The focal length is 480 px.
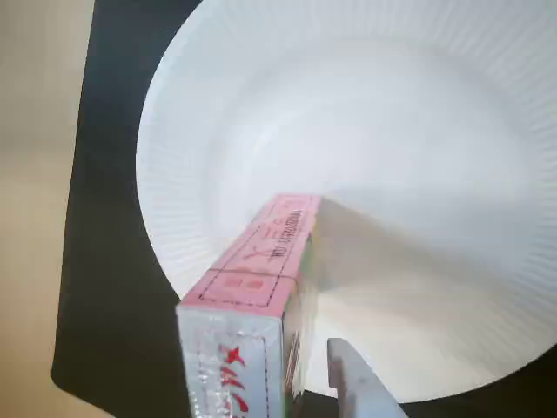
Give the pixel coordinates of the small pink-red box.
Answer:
(260, 262)

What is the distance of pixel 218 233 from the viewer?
17.3cm

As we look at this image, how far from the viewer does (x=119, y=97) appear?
0.174 m

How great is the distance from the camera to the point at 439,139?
141 mm

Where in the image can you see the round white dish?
(391, 131)

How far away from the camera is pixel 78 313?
226 mm

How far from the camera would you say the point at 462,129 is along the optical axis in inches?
5.41

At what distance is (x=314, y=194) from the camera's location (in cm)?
15.8

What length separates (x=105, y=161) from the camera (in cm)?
18.7
